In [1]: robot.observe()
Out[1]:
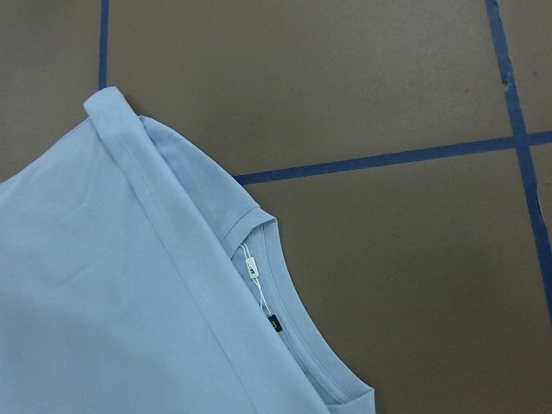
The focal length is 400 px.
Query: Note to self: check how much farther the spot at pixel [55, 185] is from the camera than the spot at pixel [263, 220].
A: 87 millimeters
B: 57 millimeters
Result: B
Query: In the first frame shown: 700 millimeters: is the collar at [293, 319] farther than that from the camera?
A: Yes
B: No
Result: B
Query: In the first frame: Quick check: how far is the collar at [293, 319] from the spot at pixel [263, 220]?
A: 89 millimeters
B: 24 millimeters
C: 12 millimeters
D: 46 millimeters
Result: A
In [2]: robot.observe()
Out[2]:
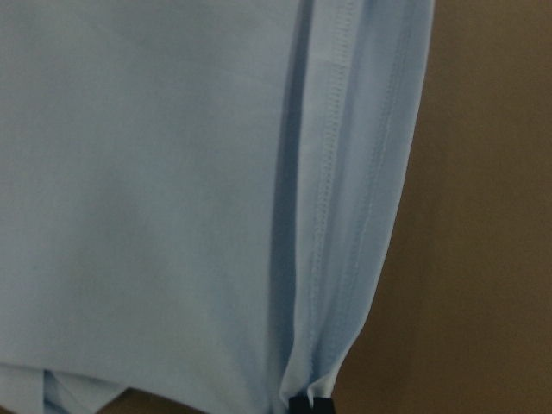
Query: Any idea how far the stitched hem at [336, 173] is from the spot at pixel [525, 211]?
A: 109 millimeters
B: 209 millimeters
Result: A
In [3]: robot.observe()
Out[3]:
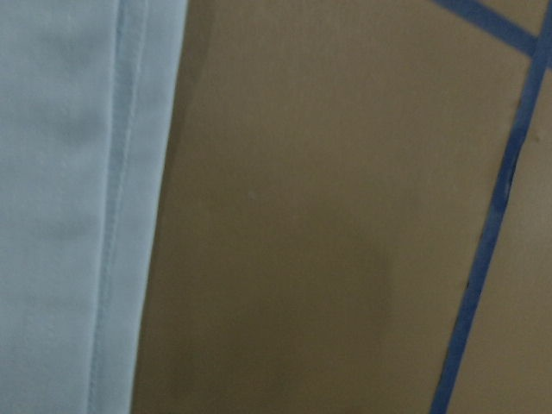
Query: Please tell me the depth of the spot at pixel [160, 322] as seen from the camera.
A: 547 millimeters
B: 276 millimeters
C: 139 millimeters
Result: C
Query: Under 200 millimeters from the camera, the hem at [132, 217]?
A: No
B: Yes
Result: B
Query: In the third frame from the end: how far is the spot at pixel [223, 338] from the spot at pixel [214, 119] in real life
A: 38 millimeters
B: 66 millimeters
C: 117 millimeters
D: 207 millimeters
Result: D
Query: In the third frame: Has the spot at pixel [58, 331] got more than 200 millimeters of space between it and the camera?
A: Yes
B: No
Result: B
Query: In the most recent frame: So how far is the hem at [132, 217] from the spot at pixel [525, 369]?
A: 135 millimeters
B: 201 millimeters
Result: B
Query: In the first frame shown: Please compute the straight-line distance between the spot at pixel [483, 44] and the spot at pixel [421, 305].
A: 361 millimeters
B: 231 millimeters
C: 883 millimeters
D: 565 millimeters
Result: B
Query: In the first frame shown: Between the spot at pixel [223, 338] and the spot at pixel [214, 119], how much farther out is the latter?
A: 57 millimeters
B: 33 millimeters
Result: A
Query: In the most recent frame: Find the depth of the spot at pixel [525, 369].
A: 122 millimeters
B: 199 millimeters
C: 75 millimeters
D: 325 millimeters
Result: B
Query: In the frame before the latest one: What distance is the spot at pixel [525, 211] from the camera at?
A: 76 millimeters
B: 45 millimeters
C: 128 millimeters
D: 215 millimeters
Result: D
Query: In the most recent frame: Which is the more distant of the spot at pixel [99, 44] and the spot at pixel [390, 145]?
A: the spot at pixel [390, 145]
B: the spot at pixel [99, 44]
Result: A
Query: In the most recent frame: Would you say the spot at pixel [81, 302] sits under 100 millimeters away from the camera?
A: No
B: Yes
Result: A
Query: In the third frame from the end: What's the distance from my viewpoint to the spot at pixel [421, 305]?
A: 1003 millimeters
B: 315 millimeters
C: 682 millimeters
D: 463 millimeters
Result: B
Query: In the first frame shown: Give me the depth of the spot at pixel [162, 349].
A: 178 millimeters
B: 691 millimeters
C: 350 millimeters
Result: C
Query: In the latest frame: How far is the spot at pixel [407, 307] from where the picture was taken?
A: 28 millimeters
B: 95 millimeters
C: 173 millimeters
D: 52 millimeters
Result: C
